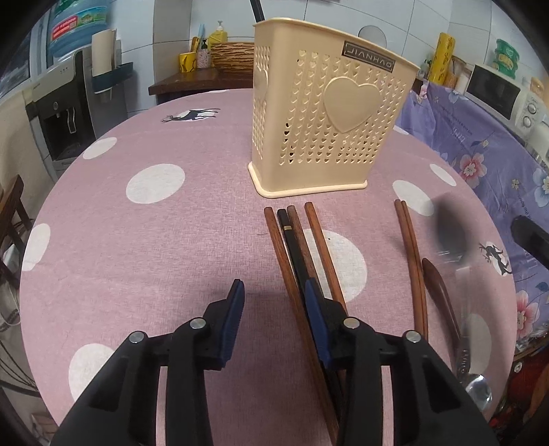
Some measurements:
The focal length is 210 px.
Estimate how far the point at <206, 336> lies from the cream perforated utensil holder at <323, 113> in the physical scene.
Roughly 16.0 centimetres.
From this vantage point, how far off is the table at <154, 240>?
Roughly 15.1 centimetres.
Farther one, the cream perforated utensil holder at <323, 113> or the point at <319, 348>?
The cream perforated utensil holder at <323, 113>.
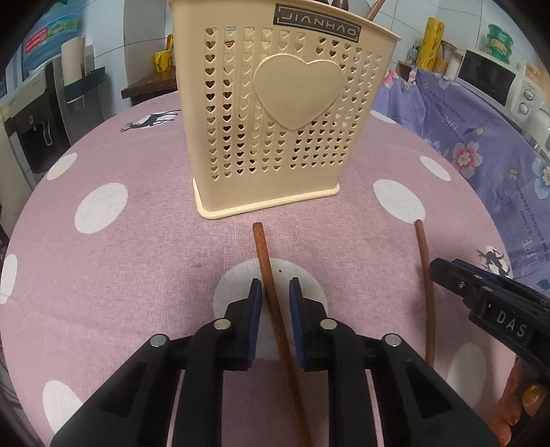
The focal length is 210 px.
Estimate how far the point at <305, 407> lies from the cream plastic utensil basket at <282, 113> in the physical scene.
Roughly 16.9 centimetres.
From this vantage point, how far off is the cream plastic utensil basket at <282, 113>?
Roughly 11.0 centimetres.
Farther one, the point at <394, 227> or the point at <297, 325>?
The point at <394, 227>.
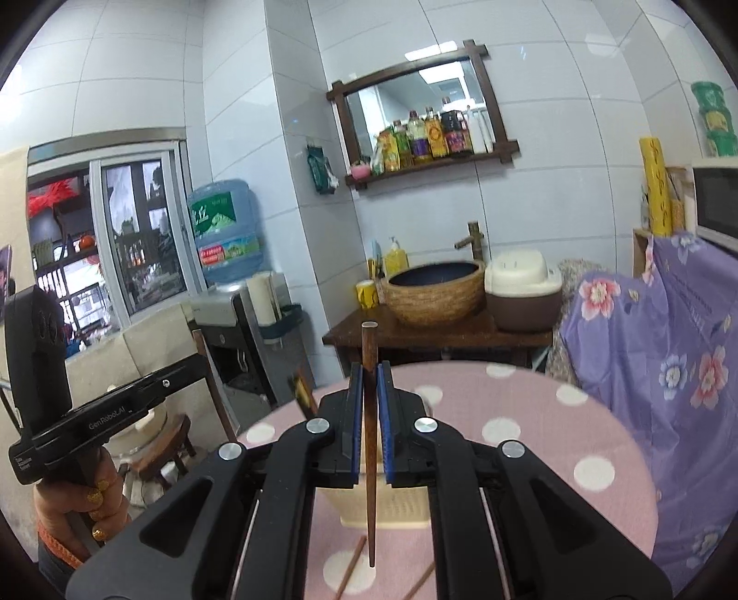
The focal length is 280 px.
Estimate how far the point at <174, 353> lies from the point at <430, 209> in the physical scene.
Roughly 123.5 centimetres.
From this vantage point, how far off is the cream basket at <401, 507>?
Roughly 27.2 centimetres.
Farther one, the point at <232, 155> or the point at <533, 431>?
The point at <232, 155>.
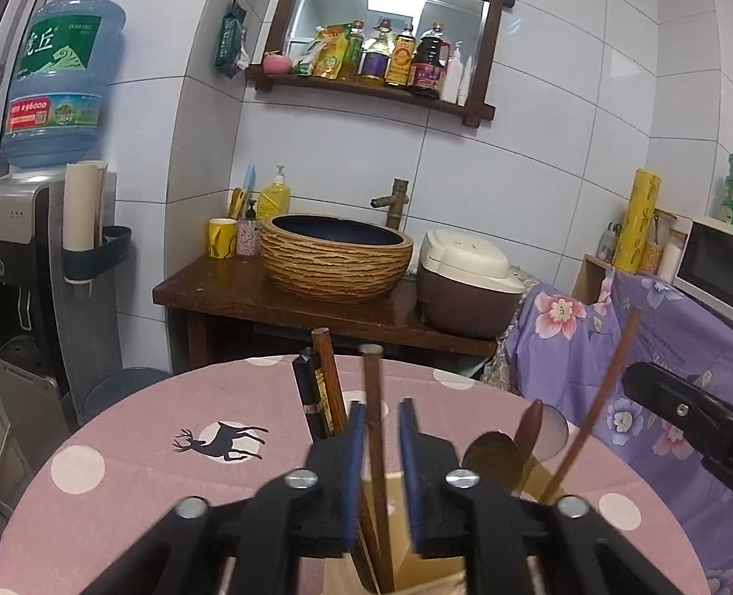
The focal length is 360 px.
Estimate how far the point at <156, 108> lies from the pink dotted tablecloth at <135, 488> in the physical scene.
Roughly 75.5 centimetres.
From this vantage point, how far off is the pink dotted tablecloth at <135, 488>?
Roughly 26.2 centimetres.
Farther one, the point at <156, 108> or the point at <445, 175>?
The point at <445, 175>.
